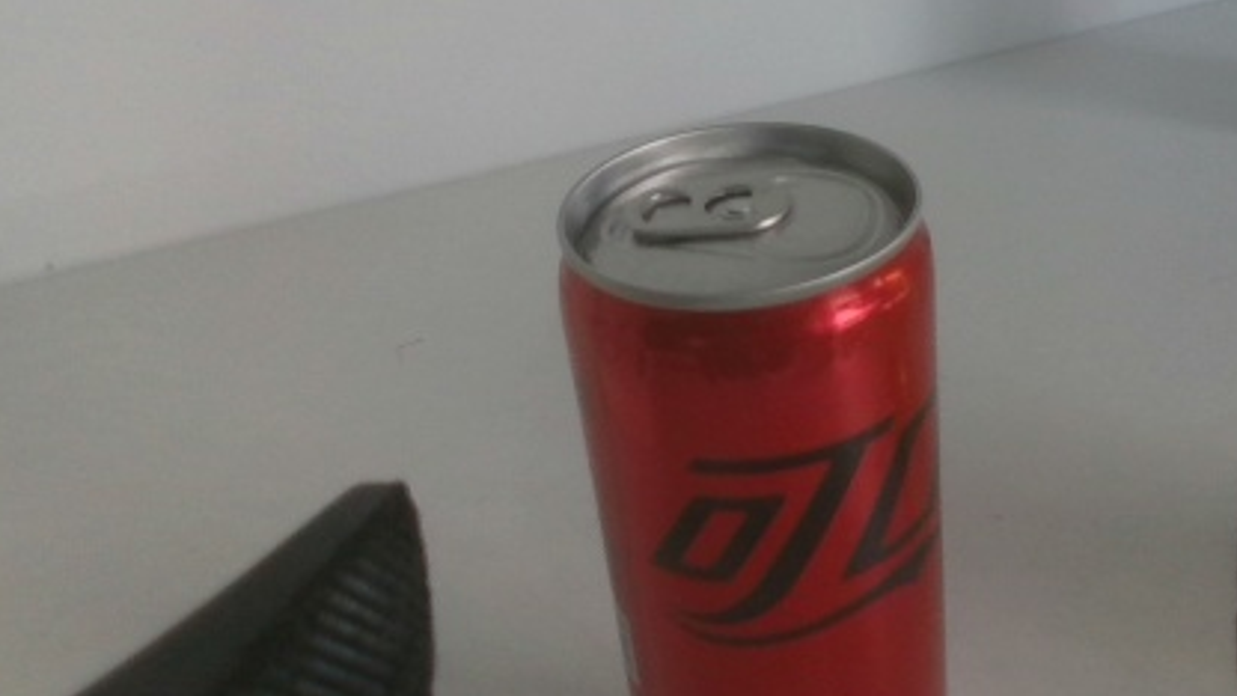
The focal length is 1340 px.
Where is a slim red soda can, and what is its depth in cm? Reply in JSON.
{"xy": [744, 230], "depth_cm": 19.3}
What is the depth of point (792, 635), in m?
0.207
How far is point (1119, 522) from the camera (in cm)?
34.9
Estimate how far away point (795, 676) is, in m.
0.213
